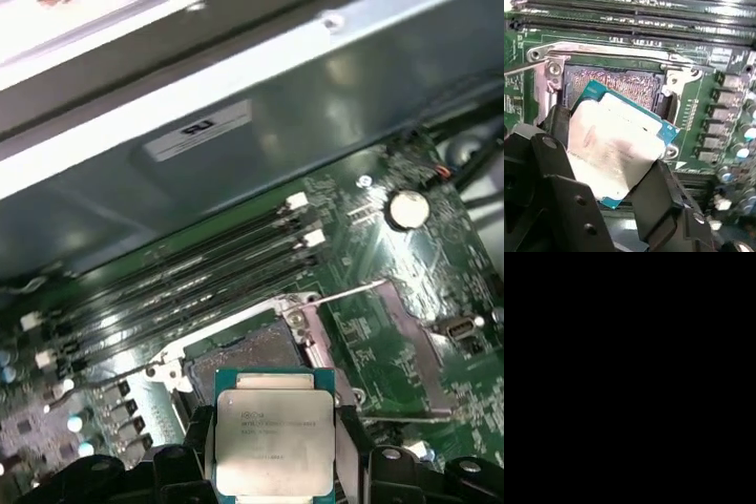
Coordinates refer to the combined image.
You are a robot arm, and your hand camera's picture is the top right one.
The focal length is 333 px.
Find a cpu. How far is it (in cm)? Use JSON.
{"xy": [618, 142], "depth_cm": 14.8}
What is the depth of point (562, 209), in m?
0.083
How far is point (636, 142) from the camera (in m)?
0.148
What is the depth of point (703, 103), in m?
0.208
